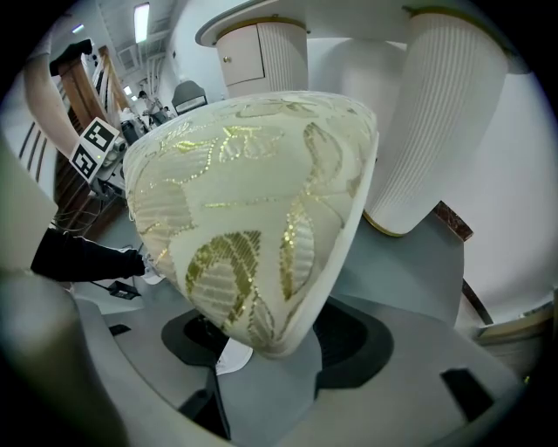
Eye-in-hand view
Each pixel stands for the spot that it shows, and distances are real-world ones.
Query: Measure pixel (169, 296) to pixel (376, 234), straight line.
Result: 85.8 centimeters
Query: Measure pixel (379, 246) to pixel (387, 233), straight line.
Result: 7.0 centimeters
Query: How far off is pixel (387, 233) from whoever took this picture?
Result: 44.5 centimeters
